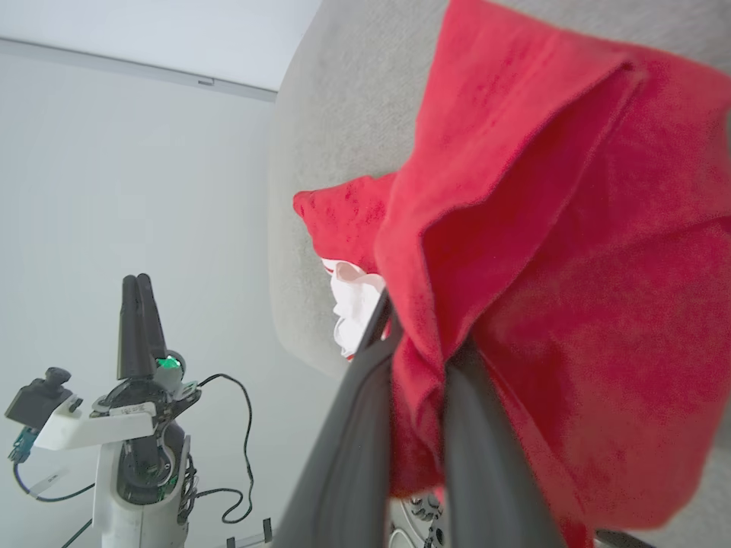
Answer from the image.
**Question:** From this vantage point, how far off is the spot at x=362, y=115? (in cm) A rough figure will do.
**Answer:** 33

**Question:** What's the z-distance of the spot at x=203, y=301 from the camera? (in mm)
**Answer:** 1001

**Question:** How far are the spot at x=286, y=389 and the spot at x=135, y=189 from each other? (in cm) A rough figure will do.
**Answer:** 63

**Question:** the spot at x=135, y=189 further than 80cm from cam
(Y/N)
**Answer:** Y

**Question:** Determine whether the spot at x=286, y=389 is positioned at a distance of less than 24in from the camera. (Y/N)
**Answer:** N

